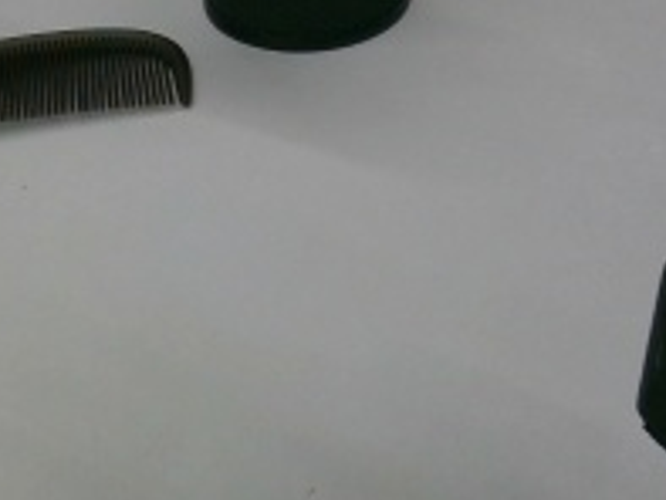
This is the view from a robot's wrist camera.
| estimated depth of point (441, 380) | 18 centimeters |
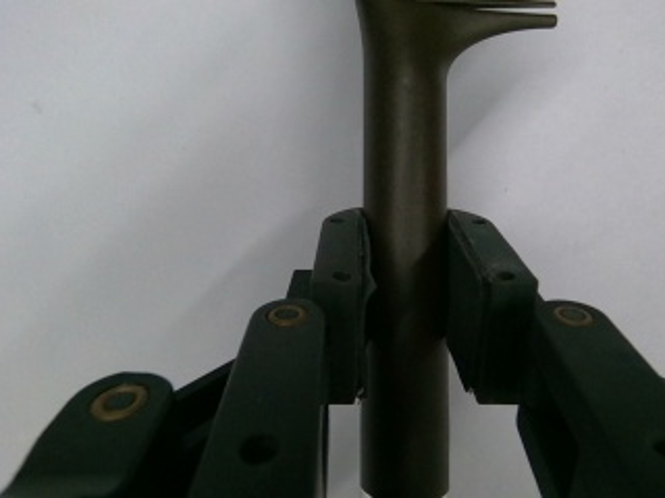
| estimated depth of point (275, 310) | 7 centimeters |
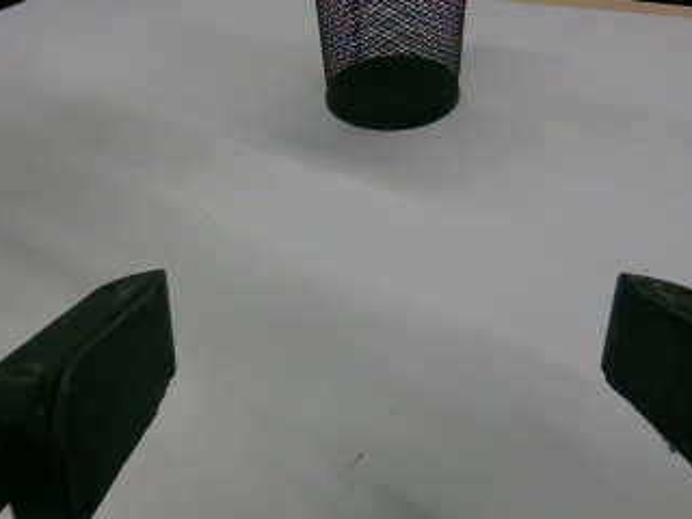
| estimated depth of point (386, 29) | 23 centimeters |
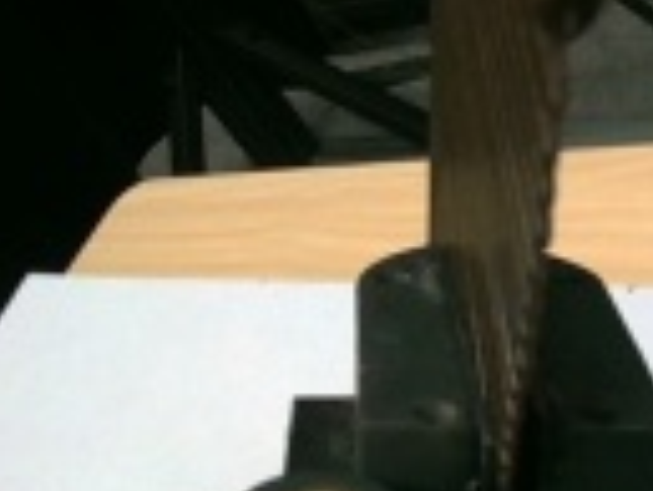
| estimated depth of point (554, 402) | 8 centimeters |
